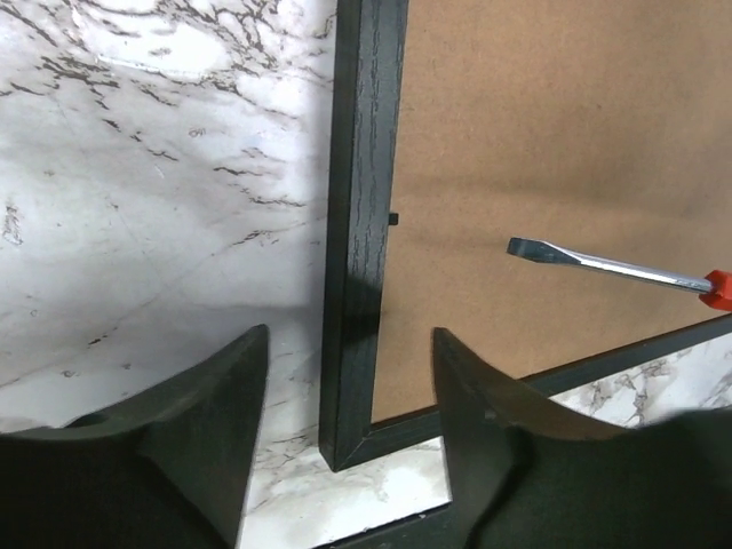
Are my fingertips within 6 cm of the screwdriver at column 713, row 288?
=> Nope.
